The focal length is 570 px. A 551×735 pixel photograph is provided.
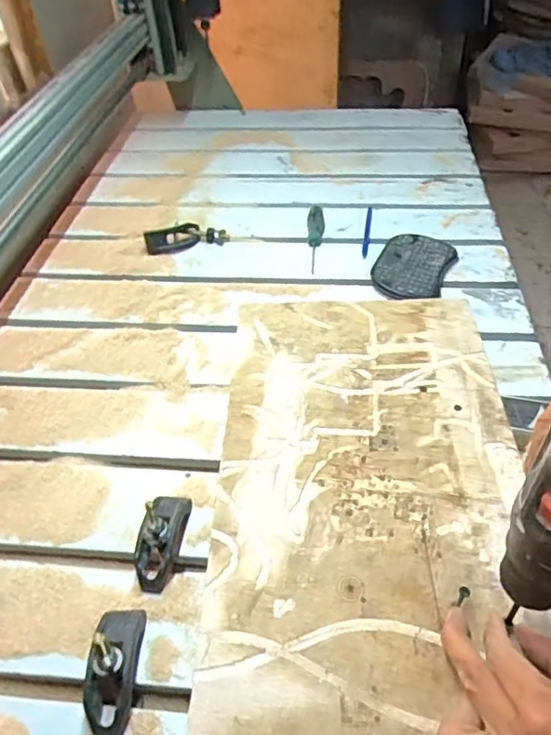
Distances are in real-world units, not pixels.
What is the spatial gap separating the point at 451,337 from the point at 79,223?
610mm

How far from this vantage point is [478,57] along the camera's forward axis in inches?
87.57

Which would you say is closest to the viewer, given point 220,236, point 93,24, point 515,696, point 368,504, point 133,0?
point 515,696

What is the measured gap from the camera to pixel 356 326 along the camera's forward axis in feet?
2.030

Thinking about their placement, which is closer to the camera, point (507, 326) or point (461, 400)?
point (461, 400)

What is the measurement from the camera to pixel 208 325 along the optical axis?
0.720 meters

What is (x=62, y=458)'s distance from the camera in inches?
22.76

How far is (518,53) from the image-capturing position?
231.4cm

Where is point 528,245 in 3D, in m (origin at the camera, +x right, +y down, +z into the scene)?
(0.944, -0.457, 2.119)

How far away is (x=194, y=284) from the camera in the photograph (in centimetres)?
76.2

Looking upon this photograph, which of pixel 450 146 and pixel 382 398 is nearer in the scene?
pixel 382 398

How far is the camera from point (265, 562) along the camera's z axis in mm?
431

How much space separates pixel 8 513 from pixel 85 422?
118 millimetres

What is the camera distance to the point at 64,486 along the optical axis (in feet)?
1.792

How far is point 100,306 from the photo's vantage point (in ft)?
2.464

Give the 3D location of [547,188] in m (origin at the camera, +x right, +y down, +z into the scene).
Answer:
(1.115, -0.734, 2.322)

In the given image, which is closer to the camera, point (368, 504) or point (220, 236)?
point (368, 504)

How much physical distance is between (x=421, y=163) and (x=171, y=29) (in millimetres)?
516

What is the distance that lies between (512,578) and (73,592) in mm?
344

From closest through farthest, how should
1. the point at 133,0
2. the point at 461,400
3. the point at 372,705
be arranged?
the point at 372,705 < the point at 461,400 < the point at 133,0

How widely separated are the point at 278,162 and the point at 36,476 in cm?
71.1

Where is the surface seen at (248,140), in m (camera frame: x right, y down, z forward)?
(-0.053, -0.435, 1.090)

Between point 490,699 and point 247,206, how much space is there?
2.517 feet
